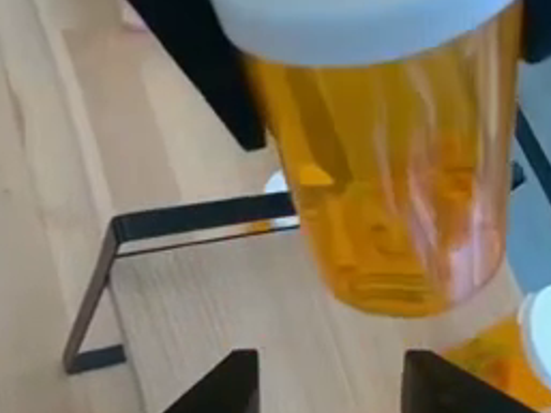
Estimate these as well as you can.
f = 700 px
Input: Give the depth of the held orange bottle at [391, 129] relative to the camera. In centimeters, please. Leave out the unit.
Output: 10.2
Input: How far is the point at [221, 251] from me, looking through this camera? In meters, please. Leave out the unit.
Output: 0.294
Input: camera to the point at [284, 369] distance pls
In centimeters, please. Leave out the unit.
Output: 27.9
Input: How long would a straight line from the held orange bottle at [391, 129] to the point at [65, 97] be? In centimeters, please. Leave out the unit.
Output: 41.4
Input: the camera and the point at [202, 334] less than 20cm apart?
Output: No
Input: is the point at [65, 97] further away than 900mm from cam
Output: No
